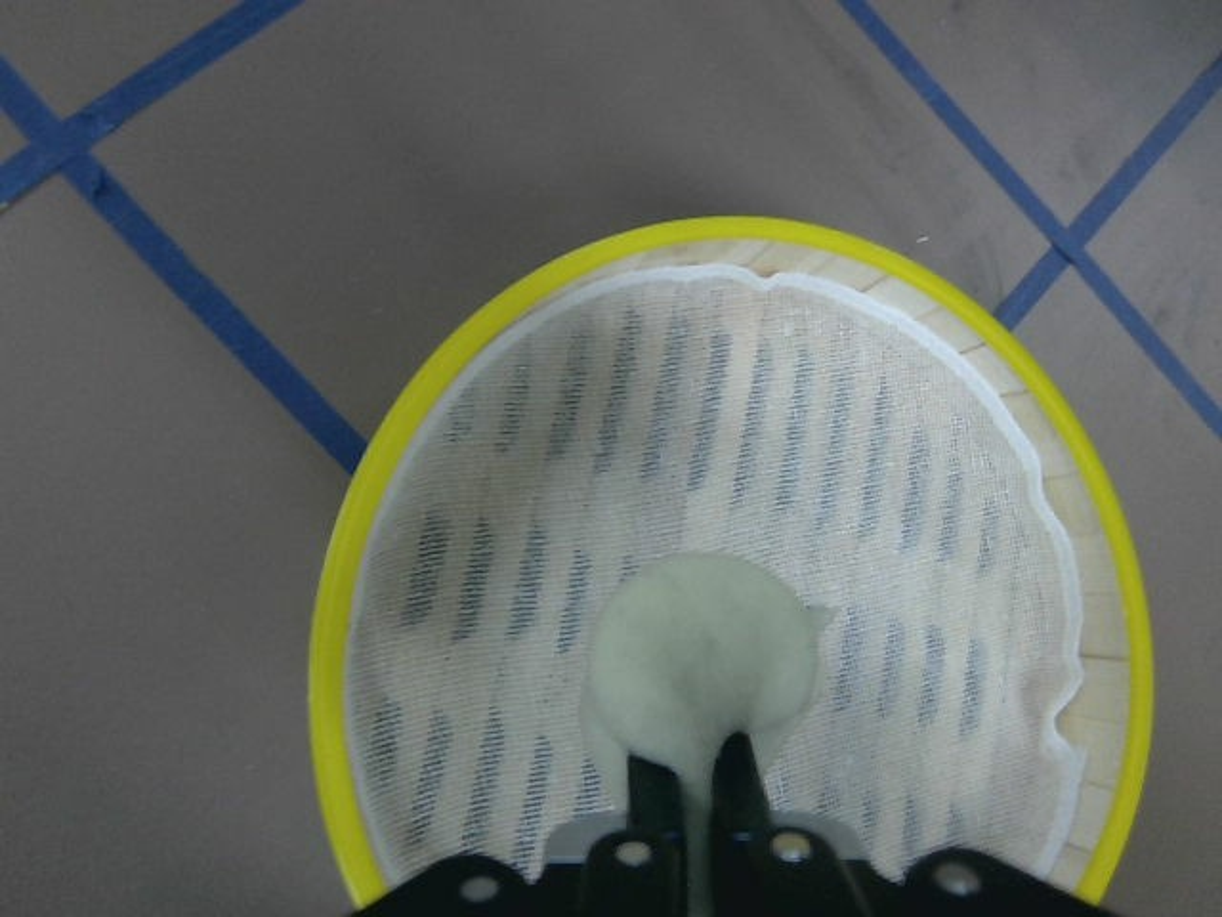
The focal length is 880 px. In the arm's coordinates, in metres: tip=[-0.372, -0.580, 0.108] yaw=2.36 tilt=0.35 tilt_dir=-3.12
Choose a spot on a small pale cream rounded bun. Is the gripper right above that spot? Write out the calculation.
Small pale cream rounded bun: pixel (703, 658)
Where the gripper would land: (592, 719)
Gap right in the picture ≈ 0.000 m
Gap up in the picture ≈ 0.021 m
Picture right, in the arm's axes = (cos(yaw), sin(yaw)) = (cos(2.36), sin(2.36)) = (-0.710, 0.704)
Picture up, in the arm's axes = (-sin(yaw), cos(yaw)) = (-0.704, -0.710)
Move = gap right * picture right + gap up * picture up = 0.000 * (-0.710, 0.704) + 0.021 * (-0.704, -0.710) = (-0.015, -0.015) m
Target = tip + move = (-0.372, -0.580) + (-0.015, -0.015) = (-0.387, -0.595) m
Length of the move = sqrt((-0.015)^2 + (-0.015)^2) = 0.021 m
Lined up (within 0.02 m)? 0.021 >= 0.02, so no
